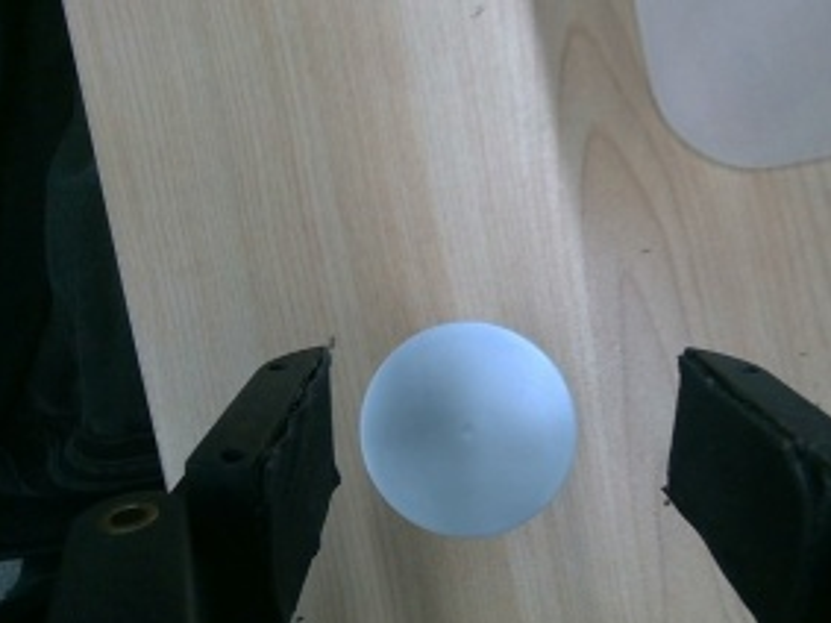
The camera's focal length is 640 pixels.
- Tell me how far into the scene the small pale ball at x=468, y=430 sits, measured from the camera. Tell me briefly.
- Measured from the camera, the small pale ball at x=468, y=430 is 4.7 inches away.
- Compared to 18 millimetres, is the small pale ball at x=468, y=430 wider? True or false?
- true
